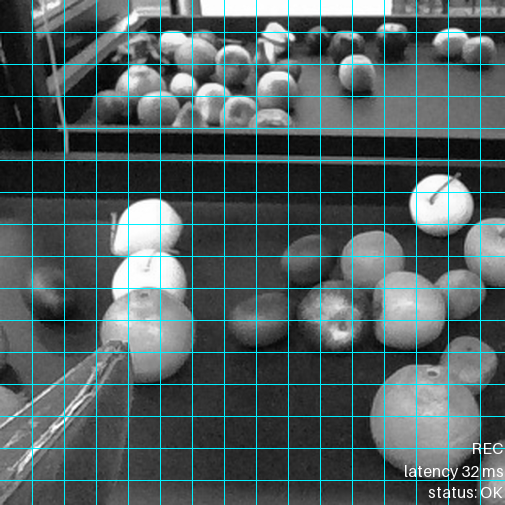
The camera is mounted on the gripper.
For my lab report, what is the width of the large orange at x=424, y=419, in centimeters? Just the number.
9.5

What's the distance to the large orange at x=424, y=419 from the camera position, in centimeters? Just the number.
54.5

